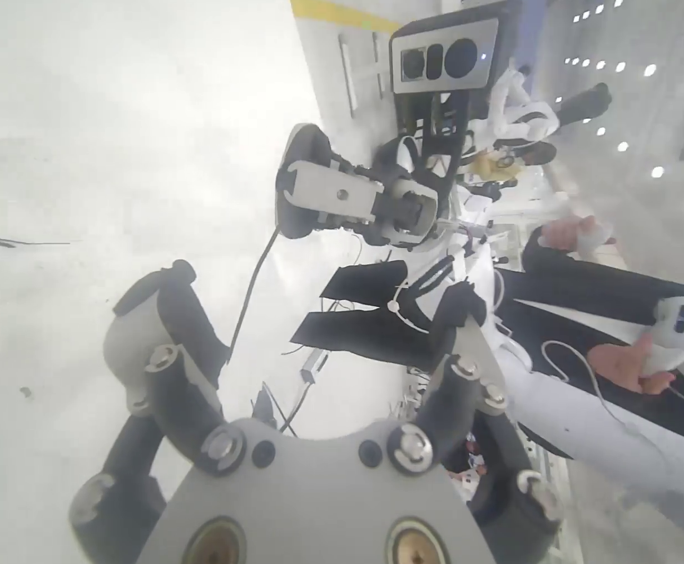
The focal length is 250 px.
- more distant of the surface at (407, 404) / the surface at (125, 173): surface at (407, 404)
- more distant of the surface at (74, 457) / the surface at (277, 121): surface at (277, 121)
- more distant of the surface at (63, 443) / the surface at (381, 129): surface at (381, 129)
